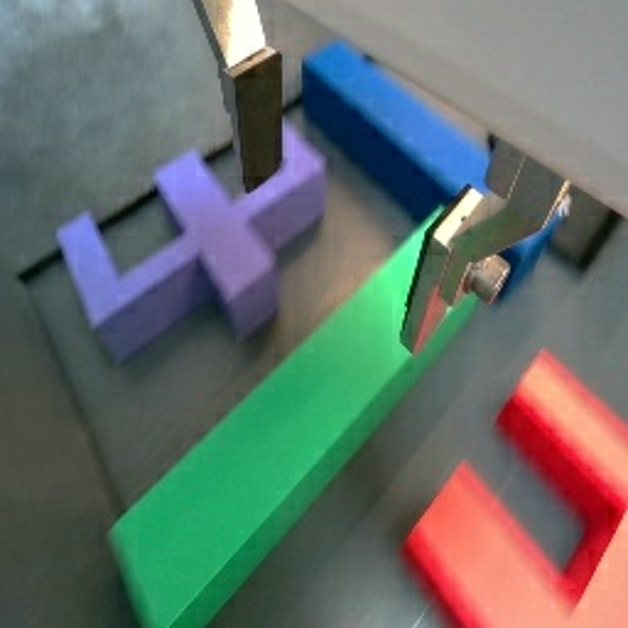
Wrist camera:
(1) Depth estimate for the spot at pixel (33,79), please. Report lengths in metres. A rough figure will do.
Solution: Roughly 0.25 metres
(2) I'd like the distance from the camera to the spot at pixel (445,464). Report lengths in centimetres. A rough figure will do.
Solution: Roughly 19 centimetres
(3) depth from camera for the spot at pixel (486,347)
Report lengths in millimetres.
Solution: Roughly 223 millimetres
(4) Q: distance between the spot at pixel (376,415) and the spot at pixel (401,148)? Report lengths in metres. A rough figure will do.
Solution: Roughly 0.14 metres
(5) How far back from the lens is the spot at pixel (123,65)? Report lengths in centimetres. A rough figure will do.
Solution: Roughly 27 centimetres
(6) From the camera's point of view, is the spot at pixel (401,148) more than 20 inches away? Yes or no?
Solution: No
